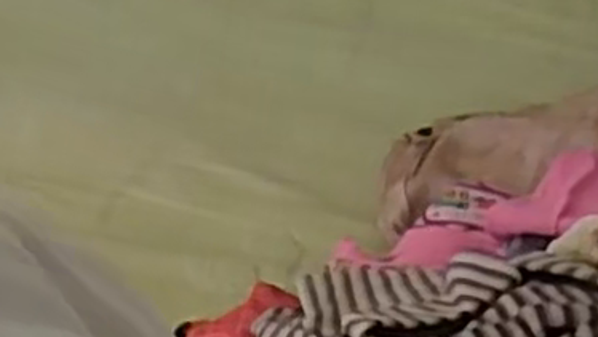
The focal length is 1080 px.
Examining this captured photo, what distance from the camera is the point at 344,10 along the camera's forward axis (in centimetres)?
149.6

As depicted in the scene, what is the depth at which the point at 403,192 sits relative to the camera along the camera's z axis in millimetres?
1018

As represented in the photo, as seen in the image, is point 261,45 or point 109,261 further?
point 261,45

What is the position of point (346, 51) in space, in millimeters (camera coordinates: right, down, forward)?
(60, -150, 1403)

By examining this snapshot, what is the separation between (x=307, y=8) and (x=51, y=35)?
357 mm

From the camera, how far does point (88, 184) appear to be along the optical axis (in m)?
1.108

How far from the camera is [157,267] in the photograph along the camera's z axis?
1.009 metres

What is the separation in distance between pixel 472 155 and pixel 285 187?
18.2cm

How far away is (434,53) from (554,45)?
14.5cm

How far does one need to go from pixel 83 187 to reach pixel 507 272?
574 mm

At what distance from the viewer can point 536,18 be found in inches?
56.06

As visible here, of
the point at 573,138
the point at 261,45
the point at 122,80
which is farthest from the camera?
the point at 261,45

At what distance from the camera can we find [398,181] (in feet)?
3.409

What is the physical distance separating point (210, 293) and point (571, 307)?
456 millimetres

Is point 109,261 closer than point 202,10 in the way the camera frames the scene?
Yes

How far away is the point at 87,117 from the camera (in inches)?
45.11

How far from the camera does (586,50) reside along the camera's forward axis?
53.17 inches

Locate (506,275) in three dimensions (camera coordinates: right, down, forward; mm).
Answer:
(121, 63, 649)

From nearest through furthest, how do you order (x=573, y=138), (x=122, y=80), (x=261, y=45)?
(x=573, y=138), (x=122, y=80), (x=261, y=45)

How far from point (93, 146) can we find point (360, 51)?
42.8 centimetres

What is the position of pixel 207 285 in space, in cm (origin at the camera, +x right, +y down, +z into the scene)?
(-8.5, 10.8, 99.8)

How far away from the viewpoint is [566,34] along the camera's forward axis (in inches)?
54.44
